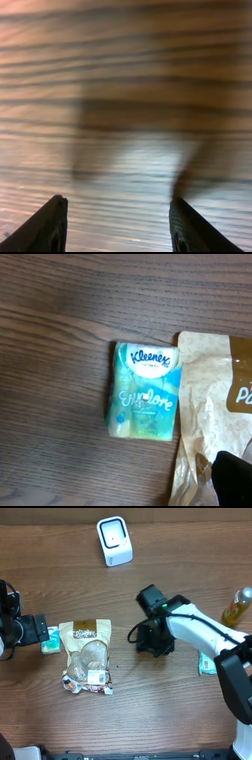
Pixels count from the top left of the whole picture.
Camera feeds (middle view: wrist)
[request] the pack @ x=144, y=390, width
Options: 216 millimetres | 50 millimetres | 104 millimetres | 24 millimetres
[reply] 50 millimetres
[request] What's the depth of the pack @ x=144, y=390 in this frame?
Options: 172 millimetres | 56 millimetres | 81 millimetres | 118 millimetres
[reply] 172 millimetres
